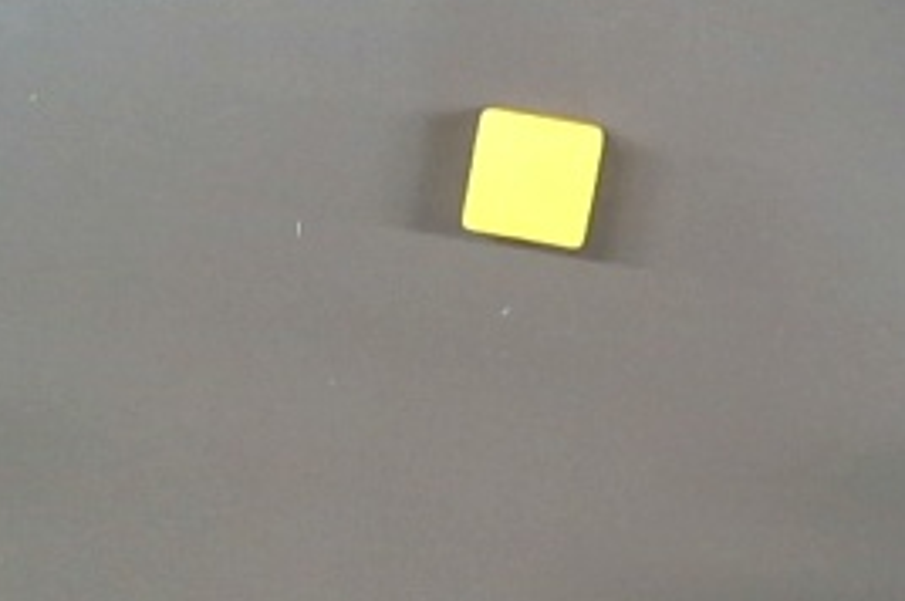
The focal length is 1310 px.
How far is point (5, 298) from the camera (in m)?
0.591
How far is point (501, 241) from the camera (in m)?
0.574
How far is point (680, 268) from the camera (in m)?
0.572
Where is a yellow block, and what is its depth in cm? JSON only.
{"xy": [538, 167], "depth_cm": 52.1}
